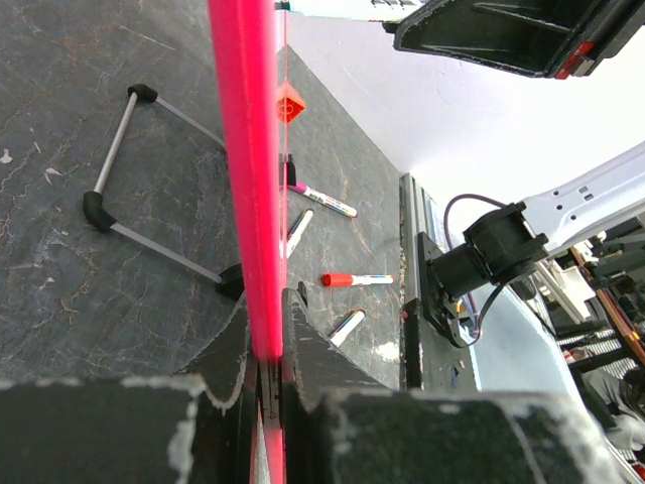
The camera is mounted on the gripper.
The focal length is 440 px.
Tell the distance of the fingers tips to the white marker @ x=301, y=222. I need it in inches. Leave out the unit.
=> 11.2
